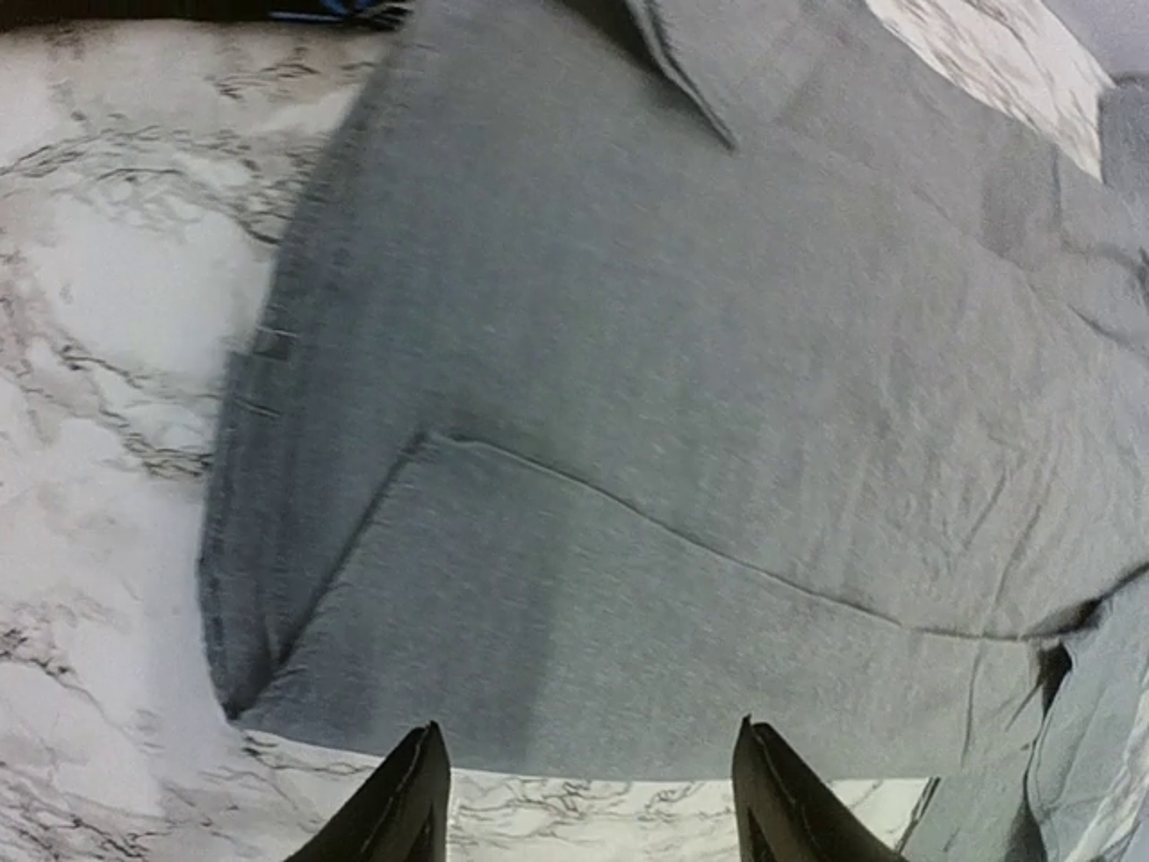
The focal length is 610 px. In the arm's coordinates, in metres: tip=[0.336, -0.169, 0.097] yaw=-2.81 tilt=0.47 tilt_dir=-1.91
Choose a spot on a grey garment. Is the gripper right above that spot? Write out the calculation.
Grey garment: pixel (692, 381)
Where the gripper would land: (502, 600)
Gap right in the image ≈ 0.065 m
Gap up in the image ≈ 0.065 m
Image right, in the arm's axes = (cos(yaw), sin(yaw)) = (cos(-2.81), sin(-2.81)) = (-0.946, -0.326)
Image up, in the arm's axes = (-sin(yaw), cos(yaw)) = (0.326, -0.946)
Move = gap right × image right + gap up × image up = 0.065 × (-0.946, -0.326) + 0.065 × (0.326, -0.946) = (-0.040, -0.083) m
Goal = tip + move = (0.336, -0.169) + (-0.040, -0.083) = (0.296, -0.252) m
Distance to move = √((-0.040)² + (-0.083)²) = 0.092 m
Lined up (within 0.02 m)? 0.092 ≥ 0.02, so no
